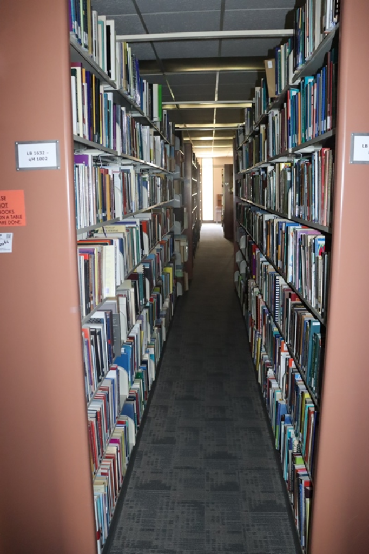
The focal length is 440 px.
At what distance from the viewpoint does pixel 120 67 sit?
98.8 inches

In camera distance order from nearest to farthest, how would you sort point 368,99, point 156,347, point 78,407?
point 368,99
point 78,407
point 156,347

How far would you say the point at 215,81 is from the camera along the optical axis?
5.11 m

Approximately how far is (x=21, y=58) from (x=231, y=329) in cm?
408

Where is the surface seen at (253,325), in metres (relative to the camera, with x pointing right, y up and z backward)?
(0.65, -0.45, -4.09)

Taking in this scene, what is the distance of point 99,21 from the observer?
2145 mm

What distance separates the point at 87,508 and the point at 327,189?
1.57m

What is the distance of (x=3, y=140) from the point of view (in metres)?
1.50

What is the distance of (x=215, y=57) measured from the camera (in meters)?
4.22

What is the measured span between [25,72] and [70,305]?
2.62ft

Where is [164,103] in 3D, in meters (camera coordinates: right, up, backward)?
(-0.25, 2.17, -5.47)

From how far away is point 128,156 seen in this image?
2674 millimetres

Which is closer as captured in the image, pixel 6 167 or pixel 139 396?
pixel 6 167

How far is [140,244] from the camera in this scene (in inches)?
129

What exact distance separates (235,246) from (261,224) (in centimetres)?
319

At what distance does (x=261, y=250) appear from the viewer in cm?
371

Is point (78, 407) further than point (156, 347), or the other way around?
point (156, 347)

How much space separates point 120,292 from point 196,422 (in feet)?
3.79

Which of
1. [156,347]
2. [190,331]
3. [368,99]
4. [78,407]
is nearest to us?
[368,99]

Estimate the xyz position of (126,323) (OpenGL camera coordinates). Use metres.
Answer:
(-0.35, -0.28, -2.66)

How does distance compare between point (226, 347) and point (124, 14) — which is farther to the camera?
point (226, 347)

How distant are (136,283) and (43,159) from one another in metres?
1.63

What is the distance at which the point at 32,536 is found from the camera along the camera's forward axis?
1756mm
